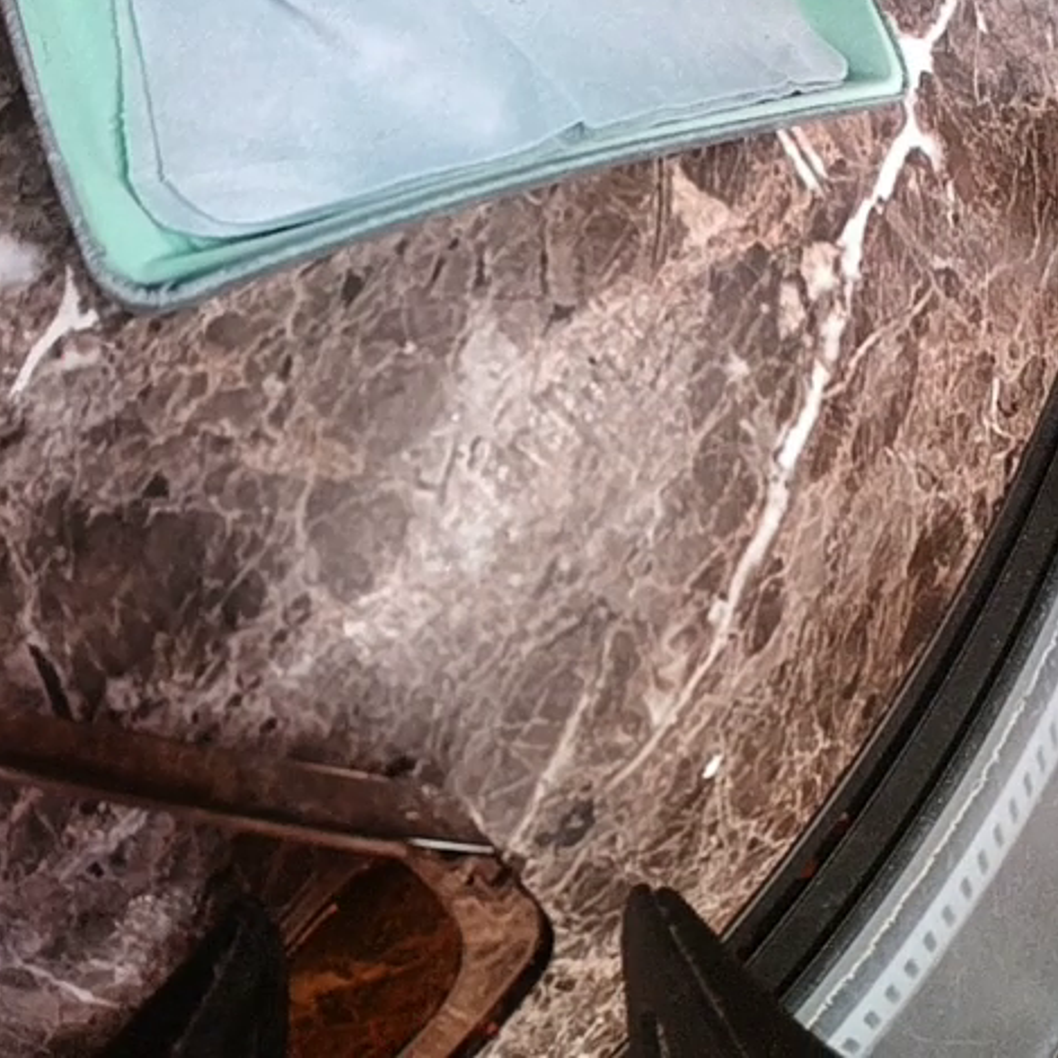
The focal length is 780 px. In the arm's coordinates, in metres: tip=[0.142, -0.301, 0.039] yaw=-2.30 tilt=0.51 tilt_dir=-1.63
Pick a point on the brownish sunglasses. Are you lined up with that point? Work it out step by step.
Brownish sunglasses: at (391, 966)
Going straight down, the gripper lands at: (386, 838)
Error right in the picture ≈ 0.001 m
Error up in the picture ≈ -0.028 m
Picture right, in the arm's axes = (cos(yaw), sin(yaw)) = (cos(-2.30), sin(-2.30)) = (-0.666, -0.746)
Picture up, in the arm's axes = (-sin(yaw), cos(yaw)) = (0.746, -0.666)
Move = error right × picture right + error up × picture up = 0.001 × (-0.666, -0.746) + (-0.028) × (0.746, -0.666) = (-0.022, 0.018) m
Goal = tip + move = (0.142, -0.301) + (-0.022, 0.018) = (0.120, -0.283) m
Distance to move = √((-0.022)² + 0.018²) = 0.028 m
Lined up (within 0.02 m)? 0.028 ≥ 0.02, so no
